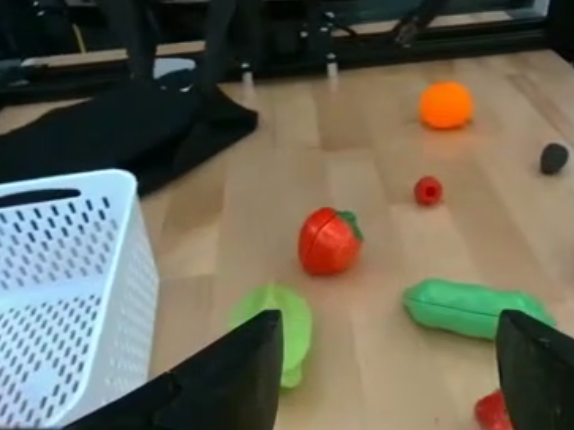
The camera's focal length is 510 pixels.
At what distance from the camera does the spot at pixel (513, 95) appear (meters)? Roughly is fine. About 0.56 m.
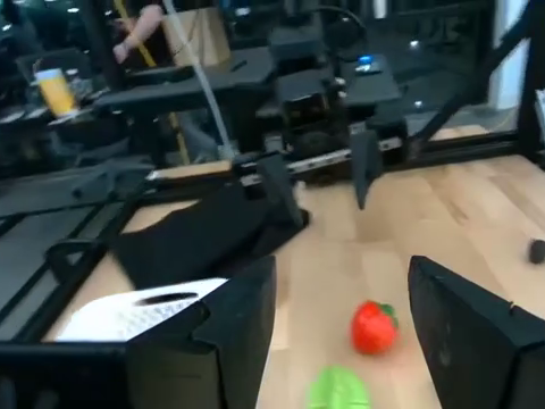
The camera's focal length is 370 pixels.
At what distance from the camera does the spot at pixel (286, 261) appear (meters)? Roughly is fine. About 0.49 m.
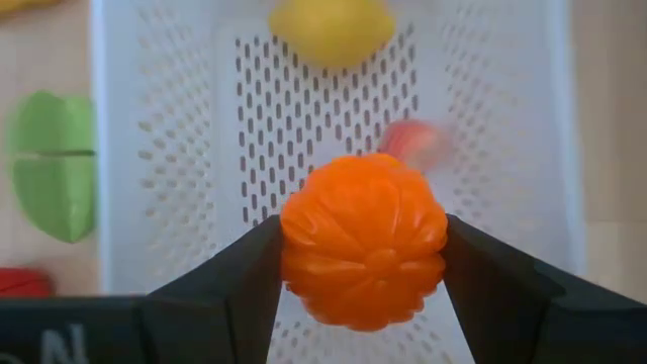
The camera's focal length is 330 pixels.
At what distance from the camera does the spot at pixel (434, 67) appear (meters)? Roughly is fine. About 0.19 m.
